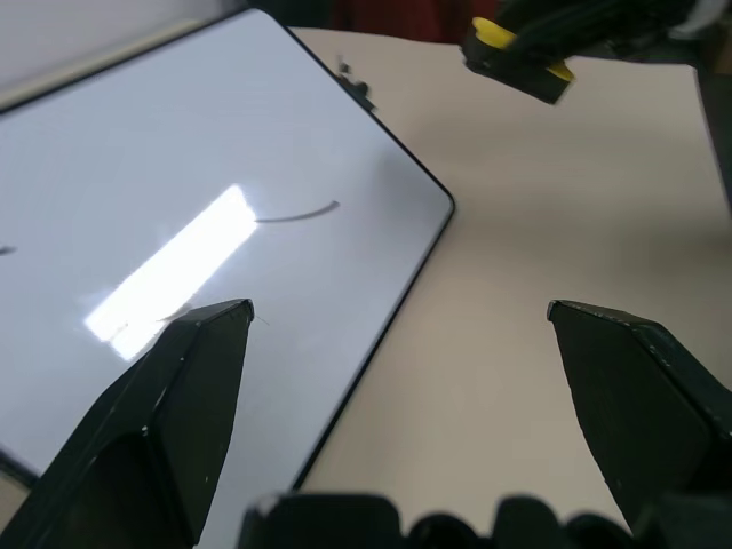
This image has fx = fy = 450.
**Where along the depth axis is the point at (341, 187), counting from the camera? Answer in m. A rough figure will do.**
About 0.28 m

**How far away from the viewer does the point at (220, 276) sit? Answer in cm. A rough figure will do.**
About 22 cm

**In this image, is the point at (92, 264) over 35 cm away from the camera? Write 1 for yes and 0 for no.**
0

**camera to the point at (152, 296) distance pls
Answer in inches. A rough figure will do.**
About 8 in

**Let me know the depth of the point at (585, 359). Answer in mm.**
About 90 mm

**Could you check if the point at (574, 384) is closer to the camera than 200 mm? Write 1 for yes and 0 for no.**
1

